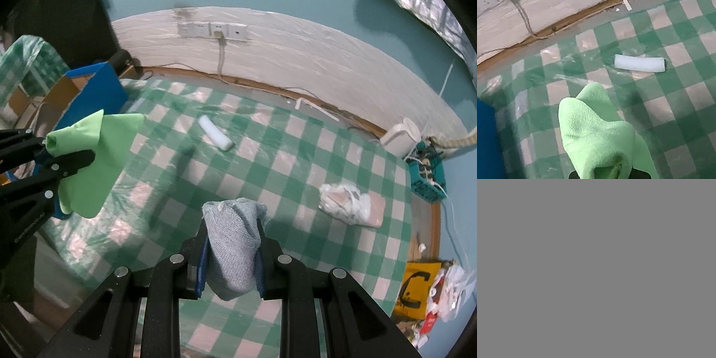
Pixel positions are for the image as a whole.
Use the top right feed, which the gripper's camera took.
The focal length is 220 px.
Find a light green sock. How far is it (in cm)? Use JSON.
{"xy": [598, 137], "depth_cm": 10.4}
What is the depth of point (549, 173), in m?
0.245
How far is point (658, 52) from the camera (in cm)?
30.5
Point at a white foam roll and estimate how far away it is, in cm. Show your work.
Position in the image: (640, 63)
Edges: (614, 61), (666, 65)
Apparent size = sqrt((666 - 614)^2 + (65 - 61)^2) = 52 px
Actual size ≈ 7.0 cm
Depth = focal length * actual size / apparent size = 220 * 7.0 / 52 = 29.6 cm
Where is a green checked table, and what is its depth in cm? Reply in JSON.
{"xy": [709, 105], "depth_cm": 26.4}
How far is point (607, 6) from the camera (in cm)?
89.0
